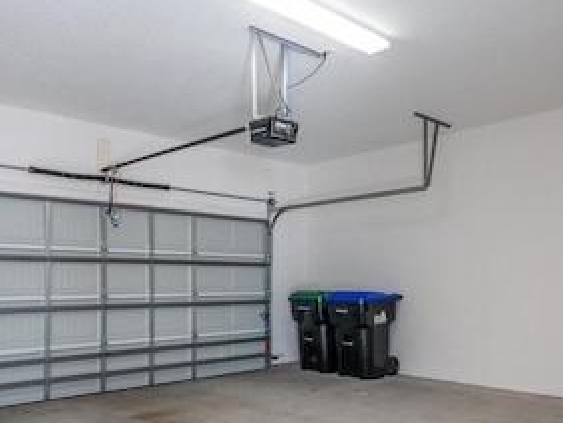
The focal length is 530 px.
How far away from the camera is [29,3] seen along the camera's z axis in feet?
12.0

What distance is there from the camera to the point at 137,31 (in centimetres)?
406

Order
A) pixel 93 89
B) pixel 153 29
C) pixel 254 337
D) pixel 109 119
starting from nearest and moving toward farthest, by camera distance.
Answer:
1. pixel 153 29
2. pixel 93 89
3. pixel 109 119
4. pixel 254 337

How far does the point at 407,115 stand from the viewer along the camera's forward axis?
6061 millimetres

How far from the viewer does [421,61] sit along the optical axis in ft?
15.1

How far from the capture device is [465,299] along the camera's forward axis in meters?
6.21

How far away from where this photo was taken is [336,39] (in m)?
4.07

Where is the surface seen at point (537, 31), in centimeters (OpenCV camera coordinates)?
(182, -123, 406)

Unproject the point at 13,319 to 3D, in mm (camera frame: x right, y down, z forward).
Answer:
(-2755, 1123, 5268)

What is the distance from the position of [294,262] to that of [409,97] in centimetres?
340

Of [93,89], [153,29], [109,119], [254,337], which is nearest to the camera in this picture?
[153,29]

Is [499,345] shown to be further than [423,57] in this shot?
Yes

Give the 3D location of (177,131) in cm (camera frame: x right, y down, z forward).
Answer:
(-125, -90, 657)

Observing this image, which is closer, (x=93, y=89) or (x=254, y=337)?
(x=93, y=89)

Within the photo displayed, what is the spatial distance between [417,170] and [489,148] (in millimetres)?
982

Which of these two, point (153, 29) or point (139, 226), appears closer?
point (153, 29)

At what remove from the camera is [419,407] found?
4.87m

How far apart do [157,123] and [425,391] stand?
425 cm

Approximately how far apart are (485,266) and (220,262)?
3314 millimetres

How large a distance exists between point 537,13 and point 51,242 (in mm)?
4832

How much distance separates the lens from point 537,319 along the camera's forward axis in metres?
5.56

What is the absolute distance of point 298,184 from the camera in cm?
833

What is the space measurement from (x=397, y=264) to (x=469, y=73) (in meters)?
2.84
